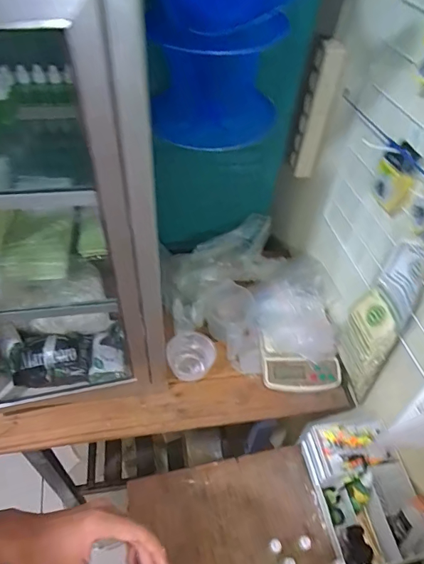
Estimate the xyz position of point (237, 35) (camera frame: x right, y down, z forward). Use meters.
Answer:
(0.032, -0.316, 0.513)

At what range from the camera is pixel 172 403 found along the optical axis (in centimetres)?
79.3

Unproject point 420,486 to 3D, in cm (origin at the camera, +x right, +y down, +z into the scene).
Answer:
(33.9, 33.4, 65.3)

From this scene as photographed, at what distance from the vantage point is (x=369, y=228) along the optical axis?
29.01 inches

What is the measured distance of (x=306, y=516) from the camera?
0.731m

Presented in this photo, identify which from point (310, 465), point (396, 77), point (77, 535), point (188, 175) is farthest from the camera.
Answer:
point (188, 175)

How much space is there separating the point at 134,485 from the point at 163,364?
0.784 ft

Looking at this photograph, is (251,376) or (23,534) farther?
(251,376)

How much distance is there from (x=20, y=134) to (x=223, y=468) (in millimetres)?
704

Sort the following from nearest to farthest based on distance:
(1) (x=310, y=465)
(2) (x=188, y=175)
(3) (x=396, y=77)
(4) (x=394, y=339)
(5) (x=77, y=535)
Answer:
(5) (x=77, y=535) → (3) (x=396, y=77) → (4) (x=394, y=339) → (1) (x=310, y=465) → (2) (x=188, y=175)

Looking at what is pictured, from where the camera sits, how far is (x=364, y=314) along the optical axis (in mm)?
696

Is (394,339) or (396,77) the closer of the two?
(396,77)

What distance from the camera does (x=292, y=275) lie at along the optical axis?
36.38 inches

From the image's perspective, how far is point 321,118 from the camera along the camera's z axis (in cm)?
78.8

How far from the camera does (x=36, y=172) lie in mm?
726

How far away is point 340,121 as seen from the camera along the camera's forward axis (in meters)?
0.750

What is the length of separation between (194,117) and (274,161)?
24.4 cm

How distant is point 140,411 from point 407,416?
479mm

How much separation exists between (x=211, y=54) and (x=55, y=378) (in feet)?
1.988

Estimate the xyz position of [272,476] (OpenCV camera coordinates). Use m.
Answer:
(0.119, 0.381, 0.782)

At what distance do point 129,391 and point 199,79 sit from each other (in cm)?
57.2

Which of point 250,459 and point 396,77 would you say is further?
point 250,459

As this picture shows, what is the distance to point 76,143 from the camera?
0.702 m
